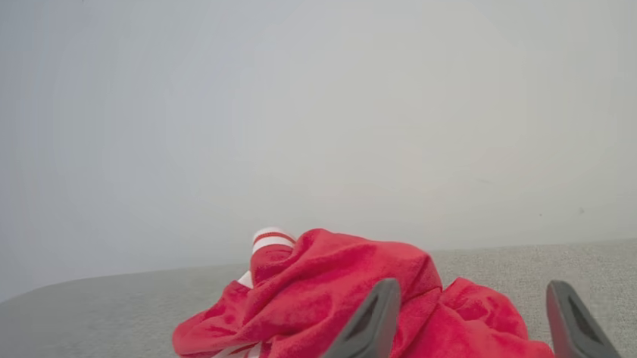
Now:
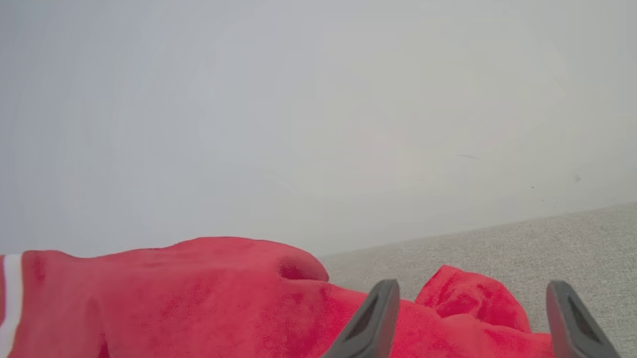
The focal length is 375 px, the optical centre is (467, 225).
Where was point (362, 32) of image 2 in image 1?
[403, 61]
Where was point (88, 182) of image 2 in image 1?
[136, 165]
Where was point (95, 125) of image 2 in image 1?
[150, 116]
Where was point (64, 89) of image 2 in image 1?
[127, 81]
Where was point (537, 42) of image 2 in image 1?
[558, 86]
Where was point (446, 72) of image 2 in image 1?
[474, 103]
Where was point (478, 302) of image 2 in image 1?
[487, 311]
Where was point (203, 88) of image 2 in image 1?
[254, 94]
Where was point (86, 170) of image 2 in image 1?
[136, 155]
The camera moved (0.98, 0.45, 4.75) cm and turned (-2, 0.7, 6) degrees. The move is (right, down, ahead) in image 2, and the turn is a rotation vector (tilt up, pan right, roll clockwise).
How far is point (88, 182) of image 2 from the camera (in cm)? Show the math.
In image 1: (136, 165)
Lens distortion: too large to triangulate
Depth ~ 53.9 cm
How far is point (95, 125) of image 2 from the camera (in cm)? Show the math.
In image 1: (150, 116)
Lens distortion: too large to triangulate
Depth ~ 49.9 cm
